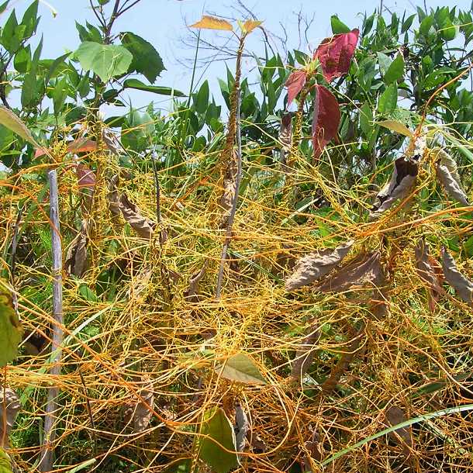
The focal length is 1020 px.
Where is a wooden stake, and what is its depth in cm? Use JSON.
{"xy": [56, 333], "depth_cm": 149.7}
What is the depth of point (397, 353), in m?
1.60
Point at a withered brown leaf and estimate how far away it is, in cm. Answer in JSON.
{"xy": [427, 273], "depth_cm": 152.0}
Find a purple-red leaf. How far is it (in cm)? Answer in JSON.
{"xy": [324, 119], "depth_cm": 173.9}
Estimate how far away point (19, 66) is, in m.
2.06
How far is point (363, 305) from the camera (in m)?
1.59
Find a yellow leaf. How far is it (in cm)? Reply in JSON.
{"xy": [212, 24], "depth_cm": 141.3}
